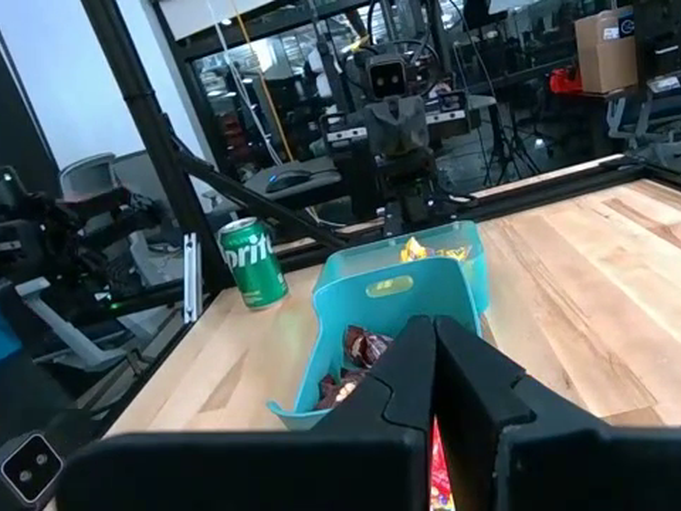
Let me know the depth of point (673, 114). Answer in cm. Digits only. 290.5
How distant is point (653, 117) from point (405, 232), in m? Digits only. 3.154
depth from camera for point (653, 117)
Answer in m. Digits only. 2.945
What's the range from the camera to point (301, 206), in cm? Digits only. 125.0
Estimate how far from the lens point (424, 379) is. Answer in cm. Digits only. 7.1
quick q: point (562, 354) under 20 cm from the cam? No.
